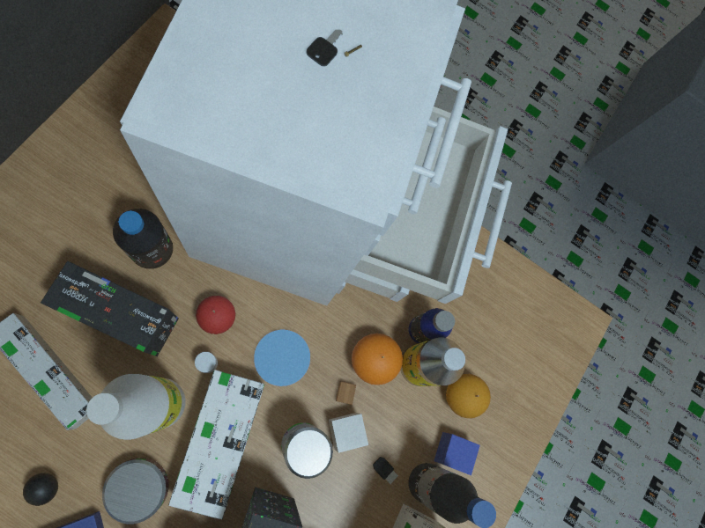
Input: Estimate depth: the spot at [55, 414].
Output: 75.3 centimeters.
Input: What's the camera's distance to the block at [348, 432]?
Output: 80.4 centimeters.
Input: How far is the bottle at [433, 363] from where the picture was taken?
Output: 75.4 centimeters.
